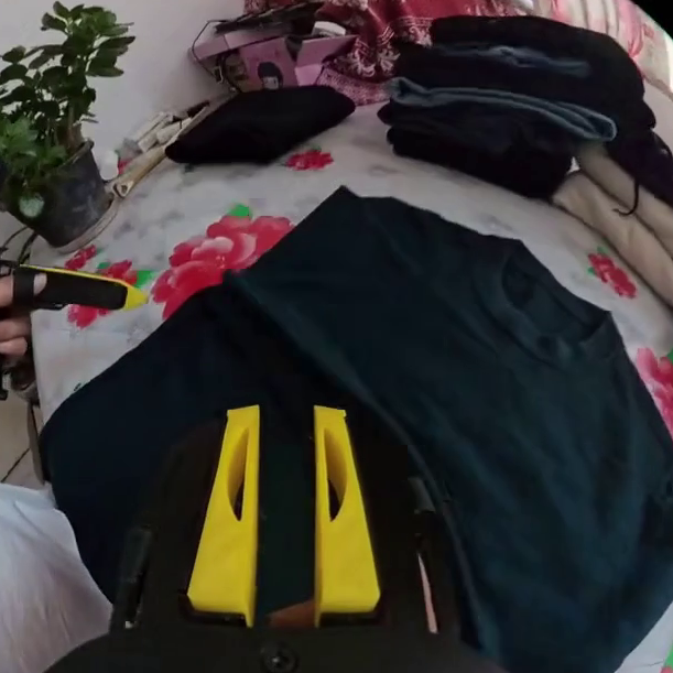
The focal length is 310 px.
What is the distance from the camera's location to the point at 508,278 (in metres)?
0.352

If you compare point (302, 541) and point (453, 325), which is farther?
point (453, 325)

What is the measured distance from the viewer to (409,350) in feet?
0.982

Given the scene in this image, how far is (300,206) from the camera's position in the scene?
467 millimetres

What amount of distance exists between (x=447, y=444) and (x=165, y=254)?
46.7 cm

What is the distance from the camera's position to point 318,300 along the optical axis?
0.336 meters

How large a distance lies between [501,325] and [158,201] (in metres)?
0.649

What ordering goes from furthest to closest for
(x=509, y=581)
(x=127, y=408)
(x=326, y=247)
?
(x=326, y=247)
(x=127, y=408)
(x=509, y=581)

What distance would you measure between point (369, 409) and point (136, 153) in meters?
1.088

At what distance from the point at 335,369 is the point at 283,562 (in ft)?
0.568

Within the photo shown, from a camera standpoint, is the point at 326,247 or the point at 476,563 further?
the point at 326,247

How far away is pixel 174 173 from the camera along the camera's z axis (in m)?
0.632

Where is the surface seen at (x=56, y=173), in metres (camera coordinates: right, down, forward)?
(-0.455, -0.336, 0.371)

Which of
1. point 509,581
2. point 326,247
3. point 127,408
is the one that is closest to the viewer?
point 509,581

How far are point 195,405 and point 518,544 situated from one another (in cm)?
32.0

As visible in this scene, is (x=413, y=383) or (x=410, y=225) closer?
(x=413, y=383)

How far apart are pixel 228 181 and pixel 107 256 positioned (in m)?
0.272

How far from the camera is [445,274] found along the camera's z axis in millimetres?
354

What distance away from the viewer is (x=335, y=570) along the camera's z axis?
55 mm

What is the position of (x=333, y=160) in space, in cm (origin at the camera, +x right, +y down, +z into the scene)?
(0.9, -33.2, 55.3)

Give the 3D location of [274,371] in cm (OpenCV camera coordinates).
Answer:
(-5.8, 3.3, 28.8)

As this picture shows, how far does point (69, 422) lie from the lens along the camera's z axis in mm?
266

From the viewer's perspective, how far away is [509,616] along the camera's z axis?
16.3 cm
